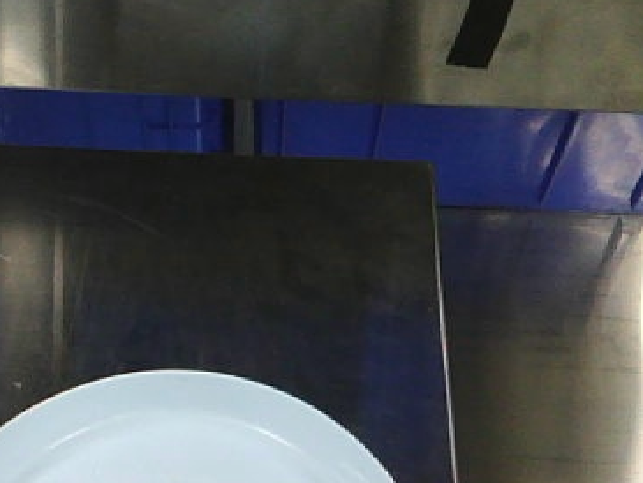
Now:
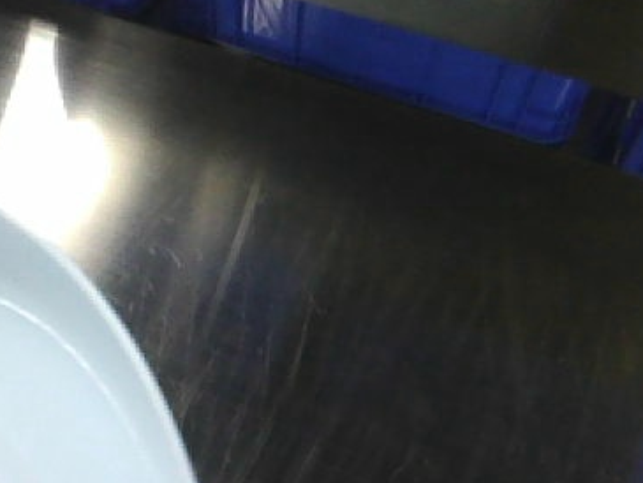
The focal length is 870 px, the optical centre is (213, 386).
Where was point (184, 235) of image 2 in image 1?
out of view
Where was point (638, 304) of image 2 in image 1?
[98, 222]
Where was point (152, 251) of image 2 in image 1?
out of view
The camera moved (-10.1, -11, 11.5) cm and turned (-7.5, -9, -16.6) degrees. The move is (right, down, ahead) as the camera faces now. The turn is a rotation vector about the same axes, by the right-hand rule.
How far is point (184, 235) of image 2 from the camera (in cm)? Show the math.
In image 1: out of view, so can't triangulate
Estimated depth ≈ 30.5 cm
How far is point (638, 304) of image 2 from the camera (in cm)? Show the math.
In image 1: (98, 222)
Lens distortion: small
With the camera's turn undone = (98, 222) rotated by (7.5, 9, 16.6) degrees = (302, 95)
Parallax in x = 302 - 638 = -336 px
Pixels from centre = 302 - 213 = 89 px
Depth = (focal length * move right - pixels from centre * move ahead) / parallax = (870 * (-10.1) - 89 * 11.5) / (-336) = (-8787 - 1023.5) / (-336) = -9810.5 / (-336) = 29.2 cm
